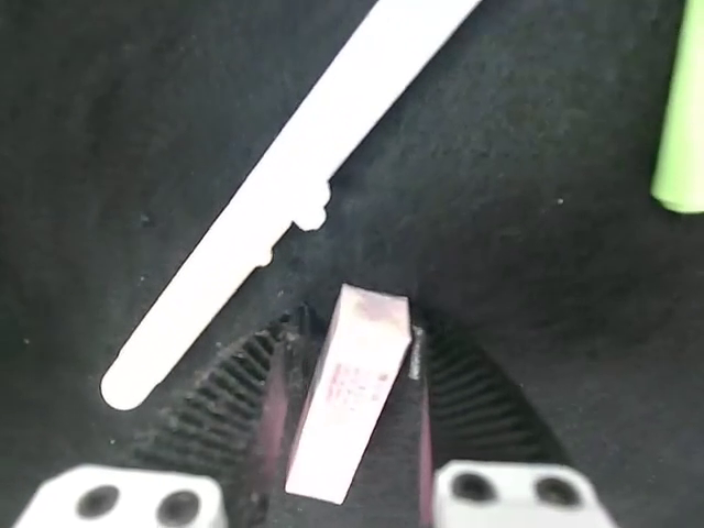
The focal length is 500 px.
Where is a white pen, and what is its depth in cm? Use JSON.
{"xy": [287, 209], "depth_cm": 10.4}
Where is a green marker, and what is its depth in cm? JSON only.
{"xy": [679, 132], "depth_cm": 8.9}
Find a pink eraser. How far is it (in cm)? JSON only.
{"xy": [353, 402], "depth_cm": 11.7}
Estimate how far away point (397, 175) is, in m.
0.102
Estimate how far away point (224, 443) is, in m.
0.089
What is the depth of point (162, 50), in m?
0.094
